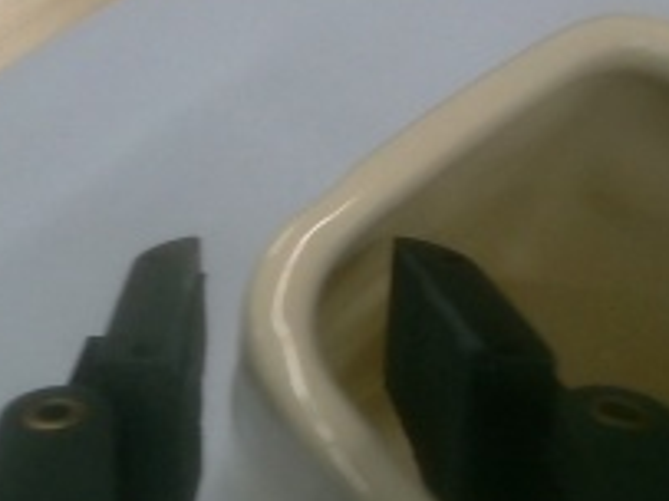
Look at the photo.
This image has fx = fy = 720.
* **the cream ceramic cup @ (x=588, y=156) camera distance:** 10 centimeters
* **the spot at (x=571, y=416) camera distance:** 7 centimeters
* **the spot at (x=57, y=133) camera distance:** 21 centimeters
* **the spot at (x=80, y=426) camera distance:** 6 centimeters
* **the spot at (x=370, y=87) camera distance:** 23 centimeters
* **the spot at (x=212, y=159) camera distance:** 21 centimeters
